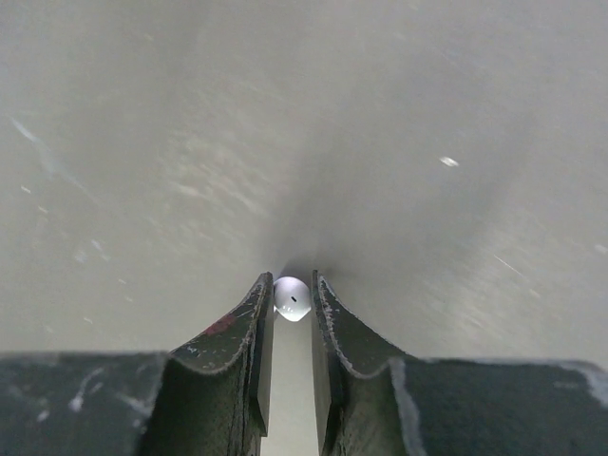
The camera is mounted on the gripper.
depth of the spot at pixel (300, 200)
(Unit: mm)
Roughly 150 millimeters
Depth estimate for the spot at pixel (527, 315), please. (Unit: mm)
Roughly 142 millimeters
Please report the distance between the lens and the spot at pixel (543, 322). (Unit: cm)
Roughly 14.1 centimeters
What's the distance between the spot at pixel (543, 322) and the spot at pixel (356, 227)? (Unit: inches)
Roughly 3.2 inches
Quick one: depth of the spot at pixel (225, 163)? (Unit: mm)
Roughly 153 millimeters
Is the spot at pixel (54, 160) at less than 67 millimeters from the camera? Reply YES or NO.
NO
